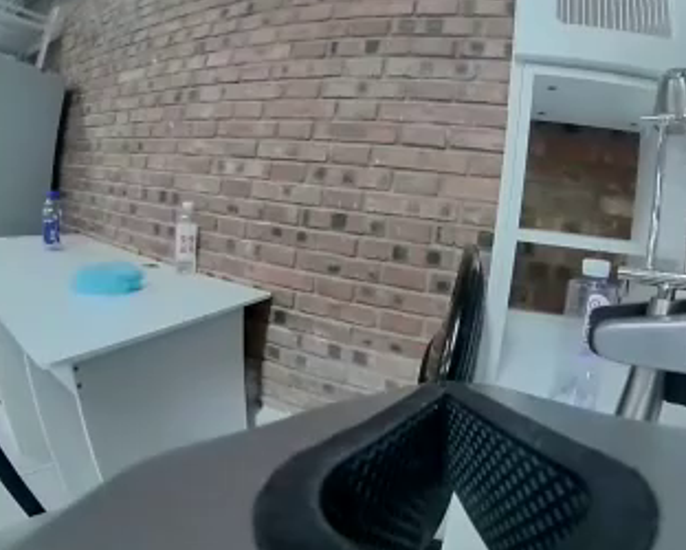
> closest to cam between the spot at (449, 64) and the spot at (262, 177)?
the spot at (449, 64)
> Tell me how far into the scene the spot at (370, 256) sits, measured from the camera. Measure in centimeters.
around 83.1 centimeters
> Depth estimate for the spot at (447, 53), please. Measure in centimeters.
around 65.3 centimeters
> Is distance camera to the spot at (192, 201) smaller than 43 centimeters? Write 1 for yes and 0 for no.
0
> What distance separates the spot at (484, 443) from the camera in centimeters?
around 8.3 centimeters
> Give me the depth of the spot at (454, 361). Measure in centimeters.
around 29.0 centimeters
